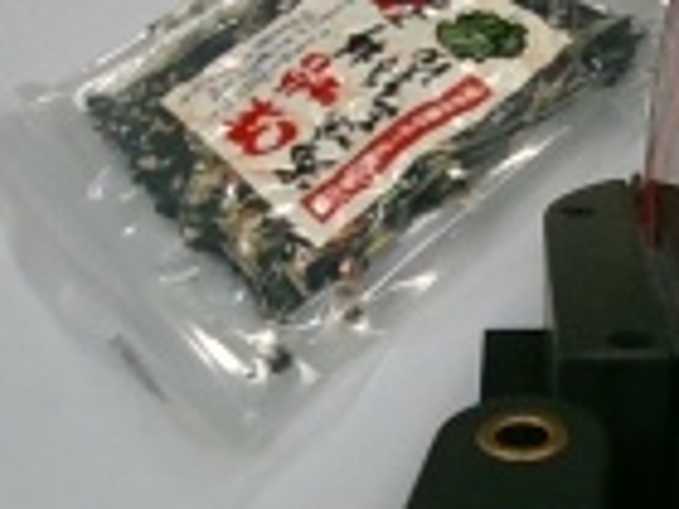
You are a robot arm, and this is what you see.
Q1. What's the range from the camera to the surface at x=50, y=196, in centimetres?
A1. Roughly 40.2 cm

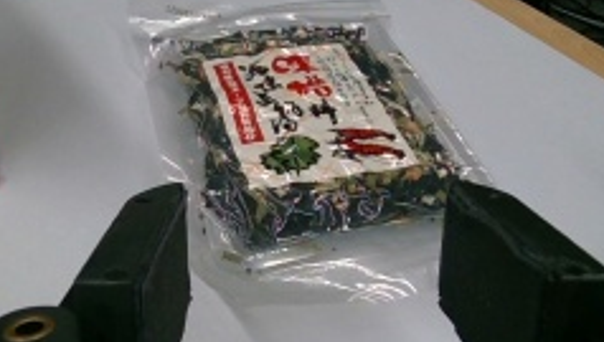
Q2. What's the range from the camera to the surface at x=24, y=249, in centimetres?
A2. Roughly 26.3 cm

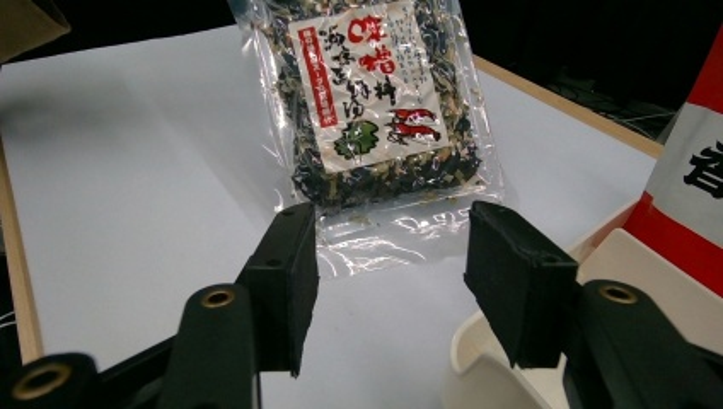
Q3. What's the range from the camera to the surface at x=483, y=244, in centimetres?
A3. Roughly 9.3 cm

